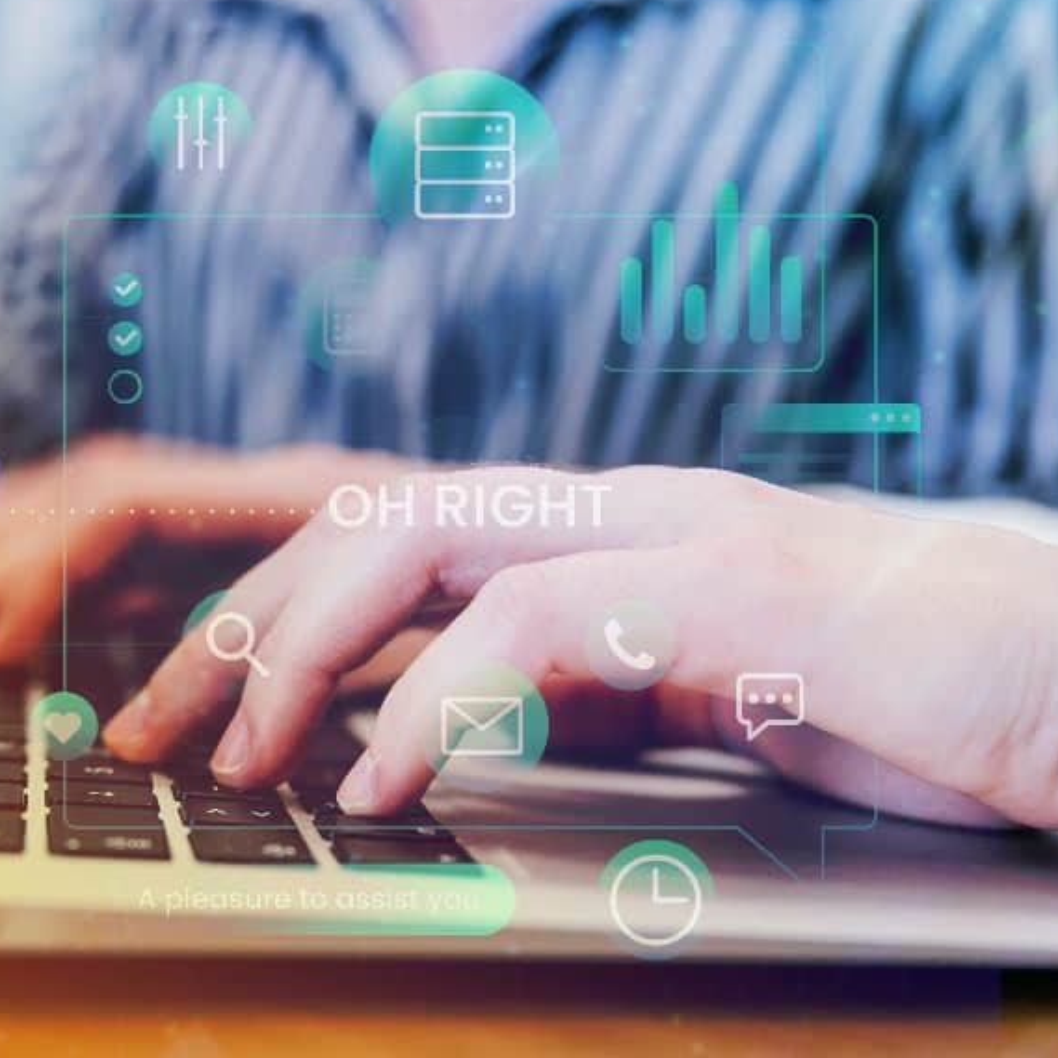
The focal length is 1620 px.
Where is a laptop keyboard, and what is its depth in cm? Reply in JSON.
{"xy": [0, 783], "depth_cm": 20.8}
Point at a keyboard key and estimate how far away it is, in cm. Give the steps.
Pixel: (398, 850)
Edge pixels: (333, 848), (471, 858)
Apparent size = sqrt((471 - 333)^2 + (858 - 848)^2) = 138 px
Real size: about 1.7 cm
Depth = focal length * real size / apparent size = 1620 * 1.7 / 138 = 20.0 cm
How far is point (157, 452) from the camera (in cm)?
21.8
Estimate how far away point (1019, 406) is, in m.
0.22
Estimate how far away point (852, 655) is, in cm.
20.6
